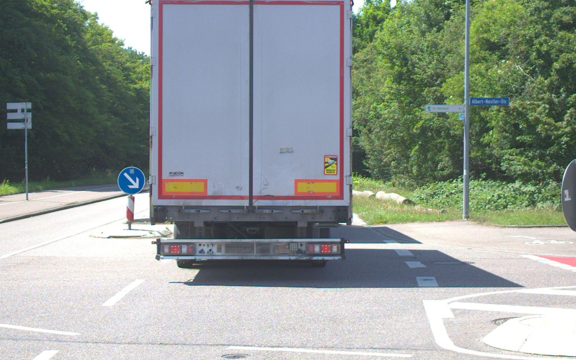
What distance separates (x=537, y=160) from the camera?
1282 inches

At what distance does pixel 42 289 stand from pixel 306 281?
3.32 meters

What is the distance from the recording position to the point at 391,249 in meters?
22.0

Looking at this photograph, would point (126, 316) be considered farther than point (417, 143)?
No

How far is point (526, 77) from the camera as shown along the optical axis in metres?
39.3

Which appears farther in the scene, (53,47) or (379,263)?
(53,47)

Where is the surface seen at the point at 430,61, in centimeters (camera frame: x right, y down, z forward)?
(649, -537, 5319)

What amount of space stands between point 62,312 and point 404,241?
13.0 m

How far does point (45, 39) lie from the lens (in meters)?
69.1

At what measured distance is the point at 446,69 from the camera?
5247 centimetres

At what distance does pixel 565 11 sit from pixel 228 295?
2291cm

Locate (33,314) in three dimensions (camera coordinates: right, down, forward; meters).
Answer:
(-2.57, 1.35, 11.76)

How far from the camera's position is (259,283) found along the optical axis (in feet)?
49.1

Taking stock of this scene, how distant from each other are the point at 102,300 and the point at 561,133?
2174 cm

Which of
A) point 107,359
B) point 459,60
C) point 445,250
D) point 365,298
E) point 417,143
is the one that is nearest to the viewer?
point 107,359

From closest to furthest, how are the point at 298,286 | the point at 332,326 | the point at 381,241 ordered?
the point at 332,326, the point at 298,286, the point at 381,241

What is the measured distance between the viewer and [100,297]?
531 inches

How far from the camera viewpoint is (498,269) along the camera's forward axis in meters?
17.4

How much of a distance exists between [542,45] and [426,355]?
27016 millimetres

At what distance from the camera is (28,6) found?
2943 inches

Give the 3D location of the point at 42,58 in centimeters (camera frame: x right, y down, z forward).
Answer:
(-1592, -780, 7534)

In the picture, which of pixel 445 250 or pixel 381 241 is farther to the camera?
pixel 381 241

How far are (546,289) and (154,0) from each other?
589 cm
